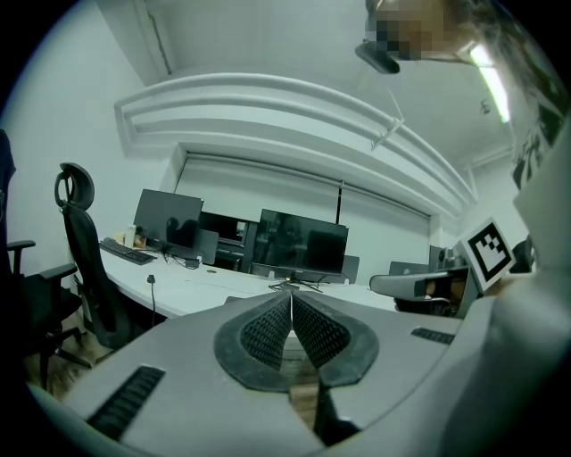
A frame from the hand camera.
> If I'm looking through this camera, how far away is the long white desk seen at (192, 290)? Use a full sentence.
The estimated depth of the long white desk seen at (192, 290) from the camera is 47.7 cm.
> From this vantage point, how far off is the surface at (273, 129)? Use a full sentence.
From where the picture was taken, the surface at (273, 129) is about 102.8 cm away.
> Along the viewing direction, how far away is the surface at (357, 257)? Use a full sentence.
Seen from the camera, the surface at (357, 257) lies at a depth of 102.0 cm.
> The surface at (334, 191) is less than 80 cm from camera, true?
no
